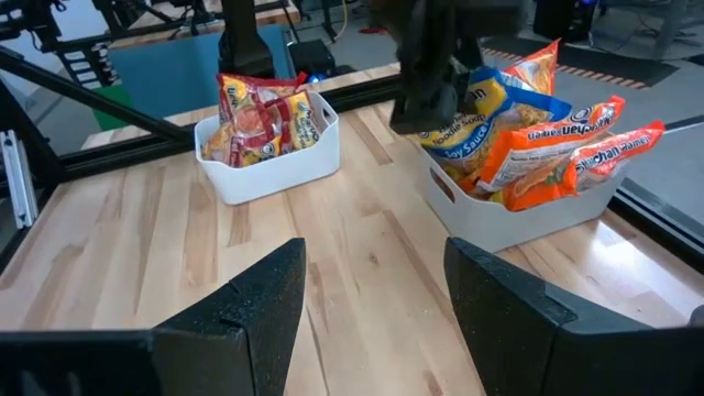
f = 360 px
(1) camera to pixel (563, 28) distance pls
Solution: Estimated at 2955 mm.
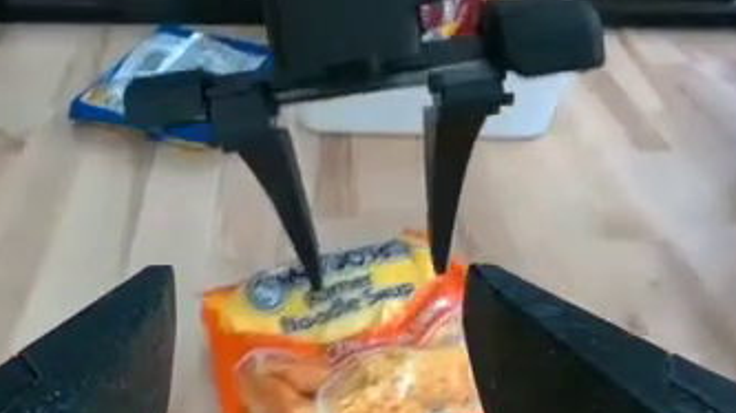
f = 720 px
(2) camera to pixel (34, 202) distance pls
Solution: Estimated at 411 mm.
